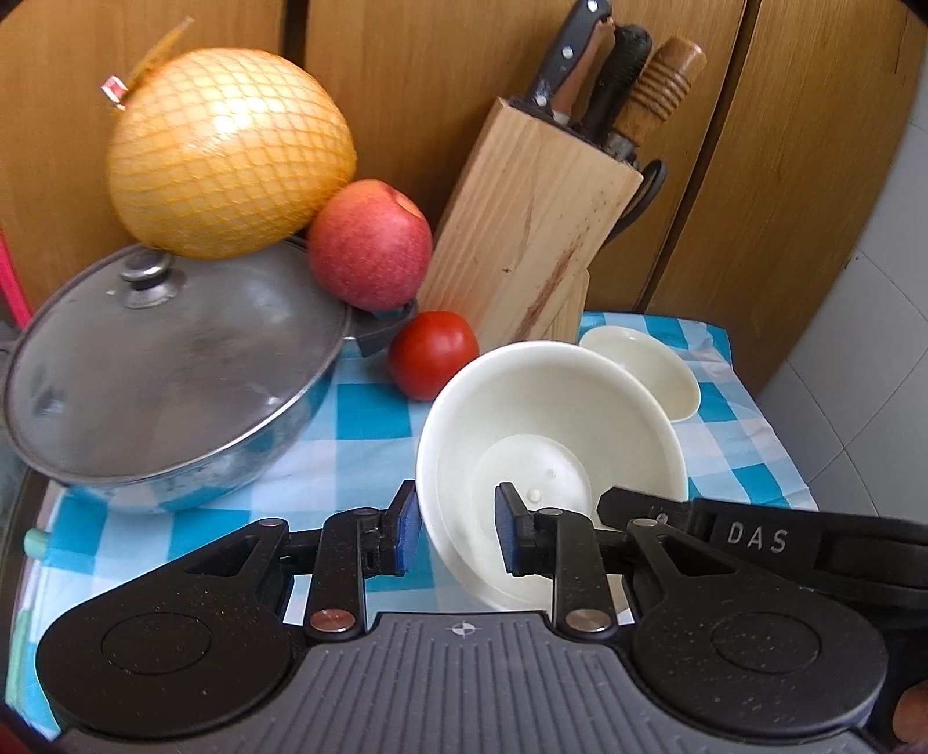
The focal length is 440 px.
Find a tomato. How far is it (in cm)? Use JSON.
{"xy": [436, 344], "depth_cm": 29.9}
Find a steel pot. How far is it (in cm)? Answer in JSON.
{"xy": [162, 378], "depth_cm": 18.6}
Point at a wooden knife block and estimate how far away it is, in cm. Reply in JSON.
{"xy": [536, 202], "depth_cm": 27.2}
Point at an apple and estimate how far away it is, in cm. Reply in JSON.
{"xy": [369, 239], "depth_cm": 23.1}
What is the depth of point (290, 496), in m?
0.25
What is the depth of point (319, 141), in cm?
21.0
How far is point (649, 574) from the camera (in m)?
0.07
